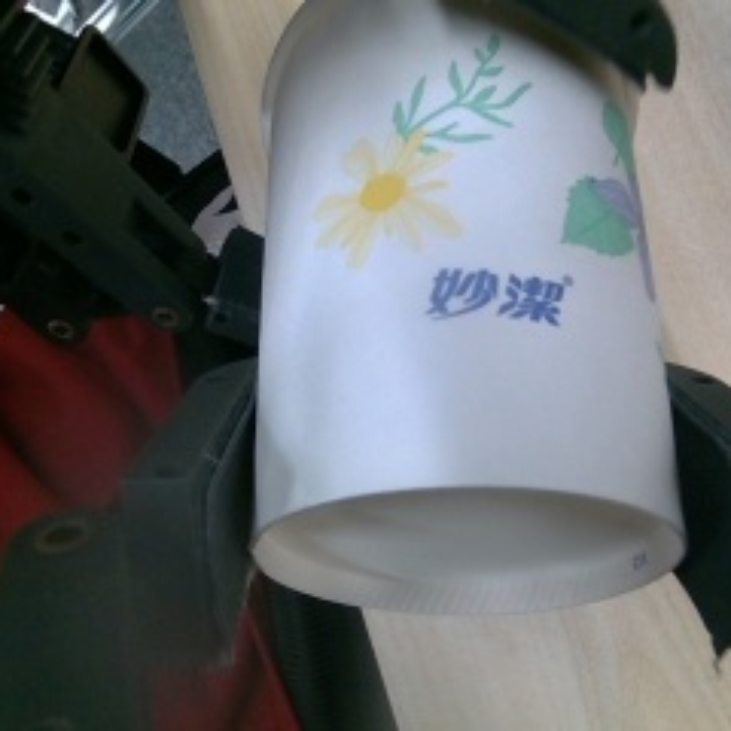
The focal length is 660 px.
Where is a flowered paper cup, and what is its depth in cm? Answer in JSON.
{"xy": [467, 449], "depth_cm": 6.0}
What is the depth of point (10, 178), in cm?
10.3
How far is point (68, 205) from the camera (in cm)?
10.8
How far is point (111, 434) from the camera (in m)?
0.299
